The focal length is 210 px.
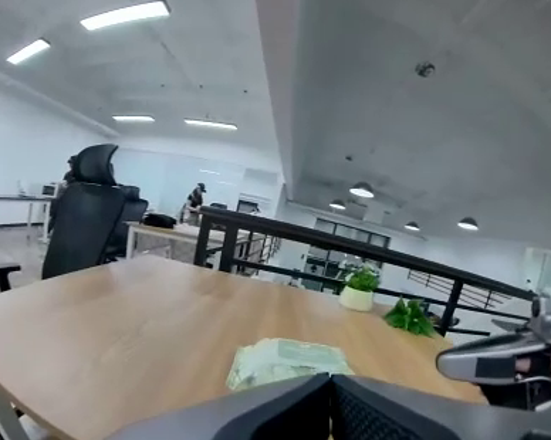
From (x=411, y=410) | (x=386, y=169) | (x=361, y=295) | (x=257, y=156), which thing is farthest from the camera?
(x=257, y=156)

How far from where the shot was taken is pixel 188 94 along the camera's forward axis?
4.581 metres

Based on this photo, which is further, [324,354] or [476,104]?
[476,104]

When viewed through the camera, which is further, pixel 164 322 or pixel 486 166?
pixel 486 166

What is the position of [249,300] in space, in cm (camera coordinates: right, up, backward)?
(-8.8, -24.3, -63.7)

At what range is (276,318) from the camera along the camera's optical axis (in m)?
0.535

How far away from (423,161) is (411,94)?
6.373 ft

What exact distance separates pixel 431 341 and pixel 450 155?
4681 mm

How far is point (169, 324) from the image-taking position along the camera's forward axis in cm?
40.6

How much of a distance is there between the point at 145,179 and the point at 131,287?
5.901 metres

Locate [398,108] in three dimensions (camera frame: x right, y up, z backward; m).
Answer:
(1.903, 1.958, -3.110)

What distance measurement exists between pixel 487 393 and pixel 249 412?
22.8 cm

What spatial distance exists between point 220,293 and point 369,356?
18.83 inches

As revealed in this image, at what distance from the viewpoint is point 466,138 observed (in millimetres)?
2972

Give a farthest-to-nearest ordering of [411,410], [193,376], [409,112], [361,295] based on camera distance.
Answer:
[409,112], [361,295], [193,376], [411,410]

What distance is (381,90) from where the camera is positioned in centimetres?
289.4

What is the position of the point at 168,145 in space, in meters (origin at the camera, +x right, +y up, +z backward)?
(-2.853, 2.020, -5.699)

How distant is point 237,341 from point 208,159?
5826 millimetres

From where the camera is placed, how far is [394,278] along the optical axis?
6.739 meters

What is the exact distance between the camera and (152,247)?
96.52 inches

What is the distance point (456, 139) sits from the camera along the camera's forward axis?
10.247 ft

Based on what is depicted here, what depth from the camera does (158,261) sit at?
86.5 centimetres

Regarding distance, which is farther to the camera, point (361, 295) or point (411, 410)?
point (361, 295)
